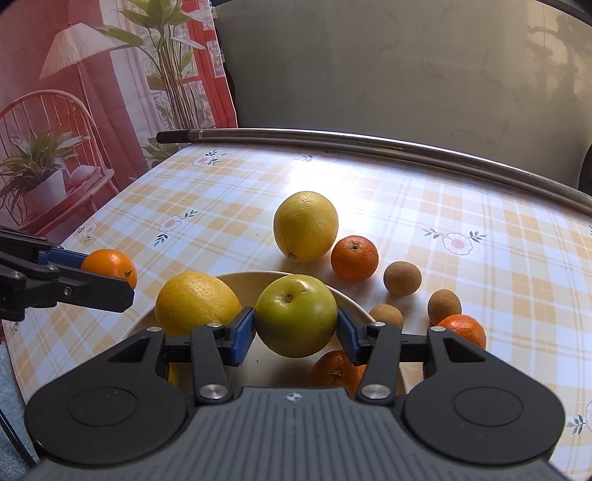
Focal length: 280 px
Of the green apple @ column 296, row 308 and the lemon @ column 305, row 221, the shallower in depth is the green apple.
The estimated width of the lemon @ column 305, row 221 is 2.1 inches.
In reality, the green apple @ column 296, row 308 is 1.5 inches wide.
